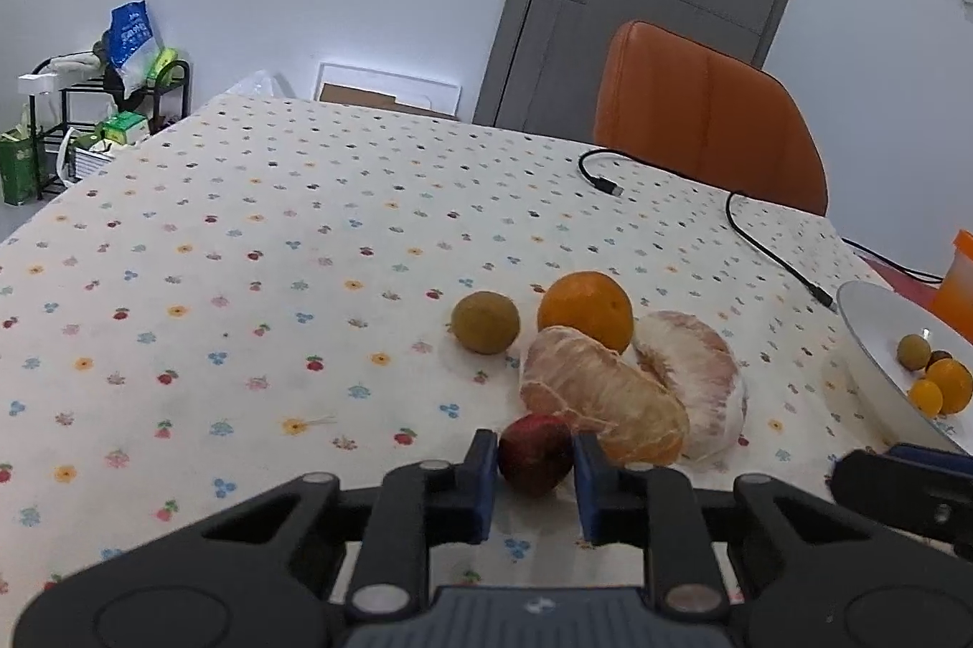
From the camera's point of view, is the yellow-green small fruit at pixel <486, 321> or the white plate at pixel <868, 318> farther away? the white plate
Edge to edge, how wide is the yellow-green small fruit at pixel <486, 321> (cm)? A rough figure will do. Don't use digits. three centimetres
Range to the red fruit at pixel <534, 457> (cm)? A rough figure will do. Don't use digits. fourteen centimetres
